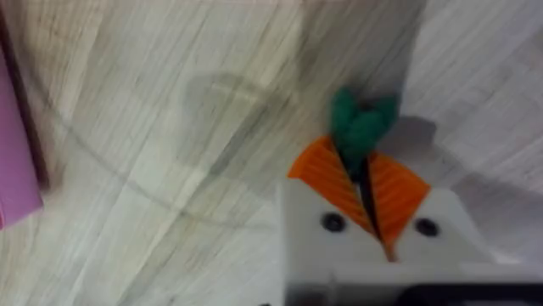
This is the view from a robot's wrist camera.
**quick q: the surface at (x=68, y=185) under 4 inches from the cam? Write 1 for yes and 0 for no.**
0

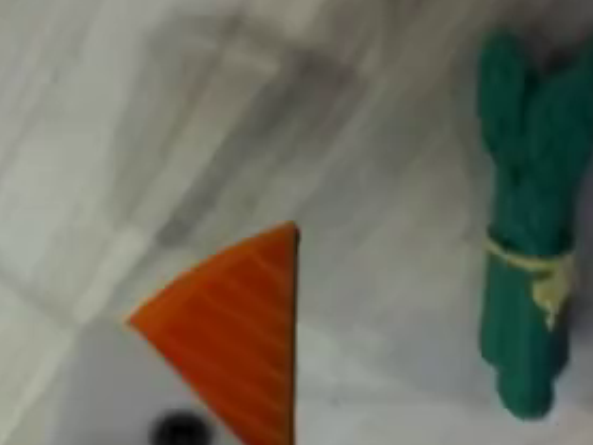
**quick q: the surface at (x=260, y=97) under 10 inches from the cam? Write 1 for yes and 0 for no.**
1

